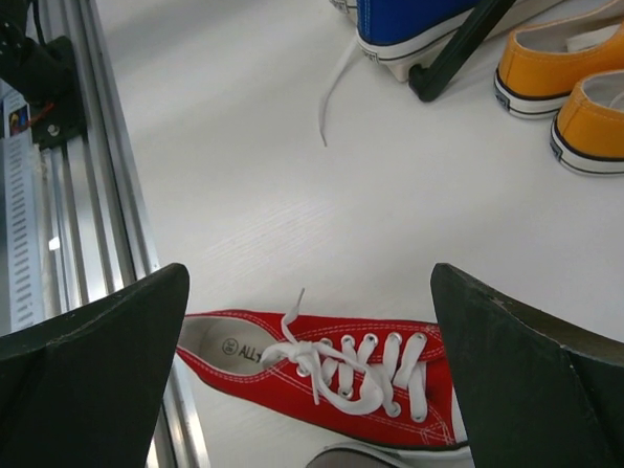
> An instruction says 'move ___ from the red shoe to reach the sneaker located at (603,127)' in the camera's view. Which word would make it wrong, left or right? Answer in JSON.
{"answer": "left"}
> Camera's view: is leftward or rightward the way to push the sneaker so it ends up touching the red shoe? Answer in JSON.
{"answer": "leftward"}
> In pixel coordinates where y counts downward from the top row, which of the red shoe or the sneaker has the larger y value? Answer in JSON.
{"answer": "the red shoe"}
